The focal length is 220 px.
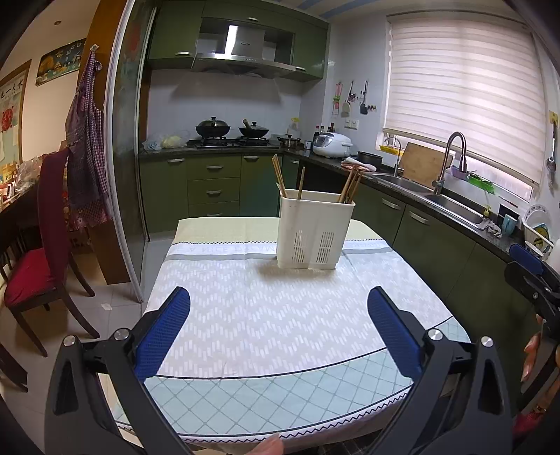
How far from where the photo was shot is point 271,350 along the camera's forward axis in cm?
27.8

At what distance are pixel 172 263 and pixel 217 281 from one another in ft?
0.399

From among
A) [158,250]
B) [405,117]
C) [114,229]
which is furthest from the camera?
[158,250]

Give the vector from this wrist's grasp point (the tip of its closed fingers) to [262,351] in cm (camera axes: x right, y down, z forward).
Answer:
(-2.2, 14.1, 14.5)

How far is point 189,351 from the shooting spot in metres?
0.255

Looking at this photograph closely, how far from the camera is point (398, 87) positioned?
130.3 centimetres

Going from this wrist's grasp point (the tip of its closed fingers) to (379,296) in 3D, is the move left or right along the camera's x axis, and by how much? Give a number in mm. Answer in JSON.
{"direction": "right", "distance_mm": 52}

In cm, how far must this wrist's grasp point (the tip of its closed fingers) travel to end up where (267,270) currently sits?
32.5

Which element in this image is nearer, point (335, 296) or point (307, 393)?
point (307, 393)

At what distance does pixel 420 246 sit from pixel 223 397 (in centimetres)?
100.3

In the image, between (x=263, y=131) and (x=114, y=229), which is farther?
(x=263, y=131)

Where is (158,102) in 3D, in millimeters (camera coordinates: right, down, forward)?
(-1200, -1269, 1632)

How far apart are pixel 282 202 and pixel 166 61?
76.41 inches

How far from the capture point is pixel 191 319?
0.310 m

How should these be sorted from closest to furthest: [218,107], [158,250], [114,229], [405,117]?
[114,229] → [405,117] → [158,250] → [218,107]

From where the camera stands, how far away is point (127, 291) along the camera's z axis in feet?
3.867

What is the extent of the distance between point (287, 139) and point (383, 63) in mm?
1267

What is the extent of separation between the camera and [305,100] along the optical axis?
87.86 inches

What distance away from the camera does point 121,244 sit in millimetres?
927

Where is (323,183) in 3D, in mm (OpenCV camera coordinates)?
(321, -328, 1476)

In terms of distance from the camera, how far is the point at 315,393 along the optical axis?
0.218 m

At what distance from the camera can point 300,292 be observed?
0.399 meters

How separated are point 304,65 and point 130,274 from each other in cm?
234.0

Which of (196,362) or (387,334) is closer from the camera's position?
(387,334)

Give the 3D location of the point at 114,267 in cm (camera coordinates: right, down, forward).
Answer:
(-111.9, 25.7, 114.8)

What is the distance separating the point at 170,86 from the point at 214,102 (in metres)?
0.514

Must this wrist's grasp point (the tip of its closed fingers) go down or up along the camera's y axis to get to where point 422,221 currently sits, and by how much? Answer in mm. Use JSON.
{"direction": "up", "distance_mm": 75}
